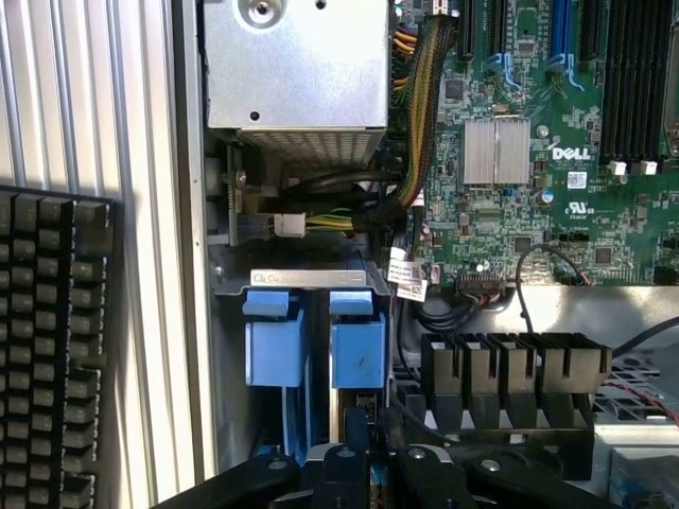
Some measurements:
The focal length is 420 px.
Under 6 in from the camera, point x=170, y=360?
no
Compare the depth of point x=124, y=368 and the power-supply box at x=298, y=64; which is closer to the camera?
the power-supply box at x=298, y=64
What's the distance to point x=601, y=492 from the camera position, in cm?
about 22.9 cm
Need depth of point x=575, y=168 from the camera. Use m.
about 0.284 m
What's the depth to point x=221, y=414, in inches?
about 6.5 in
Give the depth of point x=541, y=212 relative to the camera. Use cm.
about 28.8 cm
